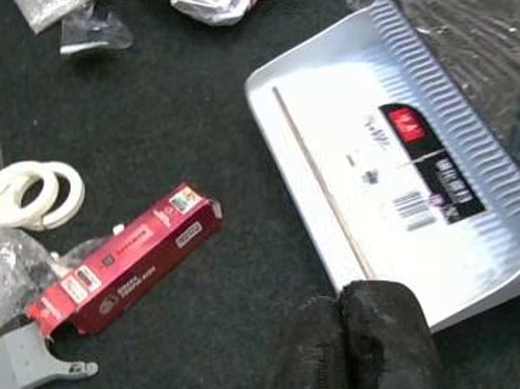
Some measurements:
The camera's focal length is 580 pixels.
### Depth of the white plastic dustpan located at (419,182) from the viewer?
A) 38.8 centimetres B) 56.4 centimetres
A

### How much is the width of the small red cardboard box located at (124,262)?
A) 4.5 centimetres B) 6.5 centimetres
A

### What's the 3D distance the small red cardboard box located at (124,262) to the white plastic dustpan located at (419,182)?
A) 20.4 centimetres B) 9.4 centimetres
A

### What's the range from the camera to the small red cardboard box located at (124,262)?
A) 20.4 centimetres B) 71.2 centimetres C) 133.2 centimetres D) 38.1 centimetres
D

